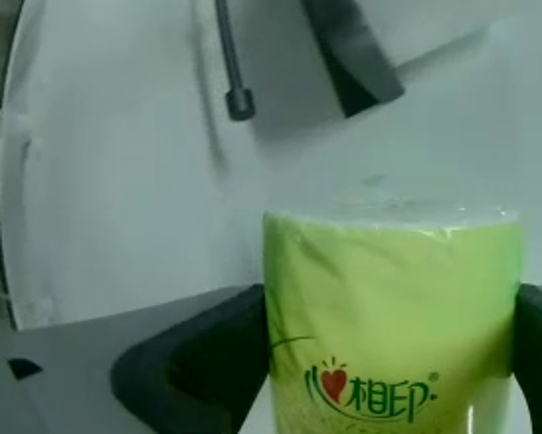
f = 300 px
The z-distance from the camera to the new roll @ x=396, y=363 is 6.0 centimetres.
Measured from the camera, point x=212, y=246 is 28.9 centimetres away.
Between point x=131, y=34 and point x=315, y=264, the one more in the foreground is point x=315, y=264.
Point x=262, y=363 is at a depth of 9.2 centimetres.
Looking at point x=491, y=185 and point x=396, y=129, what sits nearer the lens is point x=491, y=185.
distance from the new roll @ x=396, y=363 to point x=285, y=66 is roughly 23.4 centimetres
